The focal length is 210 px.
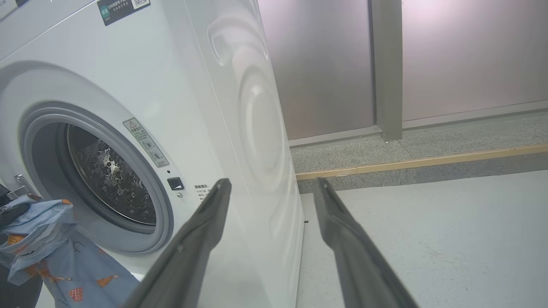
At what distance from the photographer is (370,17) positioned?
101.1cm

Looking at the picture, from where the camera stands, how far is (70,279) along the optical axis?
1.022 ft

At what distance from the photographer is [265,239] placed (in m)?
0.408

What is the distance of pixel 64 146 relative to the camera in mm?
458

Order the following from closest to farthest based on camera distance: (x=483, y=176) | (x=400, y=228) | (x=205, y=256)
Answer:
(x=205, y=256) → (x=400, y=228) → (x=483, y=176)

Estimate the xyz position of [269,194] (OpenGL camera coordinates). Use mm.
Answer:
(-5, -94, -471)

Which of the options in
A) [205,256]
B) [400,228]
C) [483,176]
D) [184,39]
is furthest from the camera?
[483,176]

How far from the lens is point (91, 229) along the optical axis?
0.479m

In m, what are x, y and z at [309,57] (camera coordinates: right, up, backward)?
(0.201, 0.506, -1.125)

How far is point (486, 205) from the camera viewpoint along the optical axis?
2.329 ft

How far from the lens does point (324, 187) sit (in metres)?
0.103

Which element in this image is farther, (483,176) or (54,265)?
(483,176)

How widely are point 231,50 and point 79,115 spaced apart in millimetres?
260

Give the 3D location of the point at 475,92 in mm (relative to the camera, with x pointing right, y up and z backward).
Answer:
(1020, 301, -1014)

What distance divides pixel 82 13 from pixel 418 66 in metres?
1.252

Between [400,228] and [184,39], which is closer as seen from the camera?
[184,39]

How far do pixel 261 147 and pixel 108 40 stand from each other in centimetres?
29.9

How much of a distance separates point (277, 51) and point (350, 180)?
770 millimetres

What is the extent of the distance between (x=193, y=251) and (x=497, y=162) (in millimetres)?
1179

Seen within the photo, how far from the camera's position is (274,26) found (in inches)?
42.78

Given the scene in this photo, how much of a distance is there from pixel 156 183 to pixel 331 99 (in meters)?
1.055

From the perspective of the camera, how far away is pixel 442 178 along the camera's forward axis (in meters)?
0.877

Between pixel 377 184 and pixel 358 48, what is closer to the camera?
pixel 377 184
